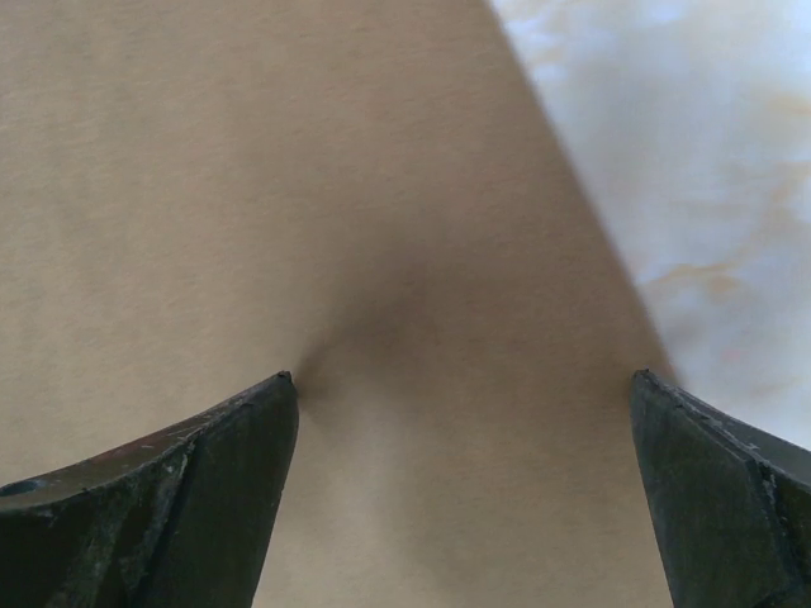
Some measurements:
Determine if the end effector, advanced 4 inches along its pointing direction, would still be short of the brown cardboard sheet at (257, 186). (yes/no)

no

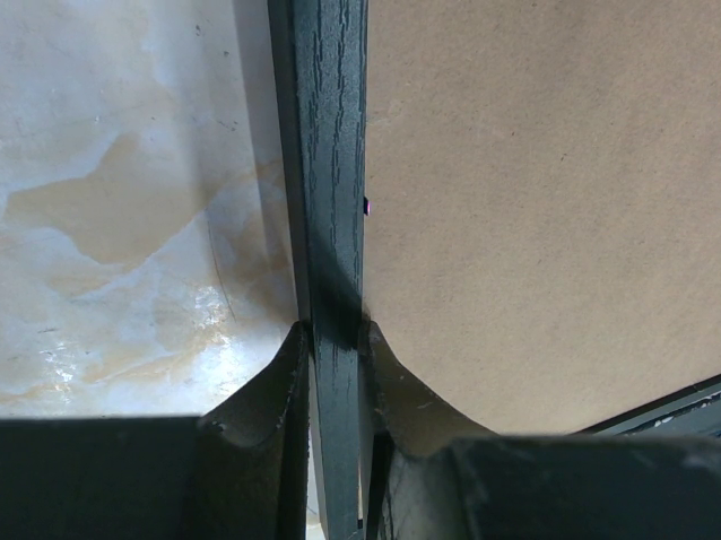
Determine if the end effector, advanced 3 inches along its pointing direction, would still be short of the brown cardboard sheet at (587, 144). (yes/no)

no

